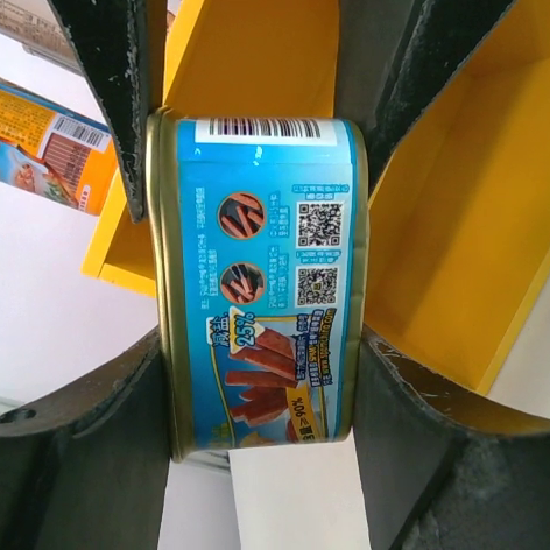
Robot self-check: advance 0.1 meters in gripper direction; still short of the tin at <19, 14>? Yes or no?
Yes
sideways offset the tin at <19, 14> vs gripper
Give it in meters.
Left by 0.159 meters
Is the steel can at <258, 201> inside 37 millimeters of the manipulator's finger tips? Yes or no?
No
